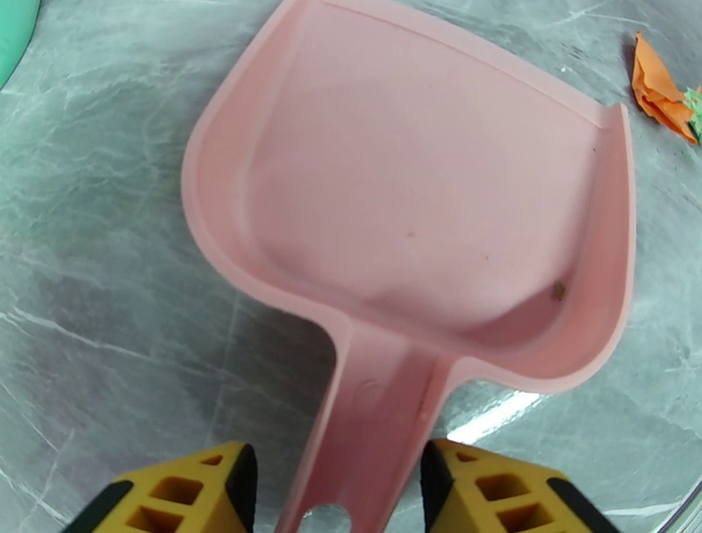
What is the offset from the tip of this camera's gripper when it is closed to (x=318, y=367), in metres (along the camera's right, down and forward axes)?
(-0.010, -0.020, 0.022)

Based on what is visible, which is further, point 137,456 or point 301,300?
point 137,456

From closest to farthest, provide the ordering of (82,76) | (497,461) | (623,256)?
(497,461) < (623,256) < (82,76)

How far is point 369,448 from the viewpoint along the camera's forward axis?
0.077m

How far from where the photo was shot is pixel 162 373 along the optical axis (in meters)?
0.111

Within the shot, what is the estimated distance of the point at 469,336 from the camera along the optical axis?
0.371ft

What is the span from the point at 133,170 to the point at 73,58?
92 millimetres

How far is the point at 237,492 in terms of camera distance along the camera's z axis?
7.0cm

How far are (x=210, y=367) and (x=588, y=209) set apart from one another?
0.148 meters

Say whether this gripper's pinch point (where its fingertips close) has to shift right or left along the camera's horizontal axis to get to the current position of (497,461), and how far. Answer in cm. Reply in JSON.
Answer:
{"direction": "right", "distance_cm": 3.5}

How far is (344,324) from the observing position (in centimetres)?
7.7

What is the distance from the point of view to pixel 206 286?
113 mm

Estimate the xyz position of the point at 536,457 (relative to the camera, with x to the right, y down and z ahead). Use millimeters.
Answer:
(74, 69, 112)

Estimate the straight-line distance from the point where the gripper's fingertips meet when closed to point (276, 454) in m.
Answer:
0.033

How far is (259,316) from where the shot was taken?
113mm

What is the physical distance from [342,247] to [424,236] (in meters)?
0.026

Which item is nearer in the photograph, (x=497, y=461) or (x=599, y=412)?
(x=497, y=461)

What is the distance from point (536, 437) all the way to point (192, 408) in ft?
0.405

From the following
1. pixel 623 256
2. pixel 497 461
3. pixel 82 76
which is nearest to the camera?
pixel 497 461

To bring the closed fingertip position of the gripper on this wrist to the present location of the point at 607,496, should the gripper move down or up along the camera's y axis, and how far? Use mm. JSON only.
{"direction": "down", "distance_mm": 57}

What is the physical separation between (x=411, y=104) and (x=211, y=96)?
0.071 meters

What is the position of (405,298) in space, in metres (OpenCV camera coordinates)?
(0.020, 0.007, 0.114)

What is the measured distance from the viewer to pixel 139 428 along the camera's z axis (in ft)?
0.360

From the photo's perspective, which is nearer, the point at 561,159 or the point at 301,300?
the point at 301,300

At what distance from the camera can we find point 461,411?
4.42 inches

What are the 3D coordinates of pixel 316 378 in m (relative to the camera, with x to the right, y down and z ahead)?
(-0.008, 0.032, 0.112)
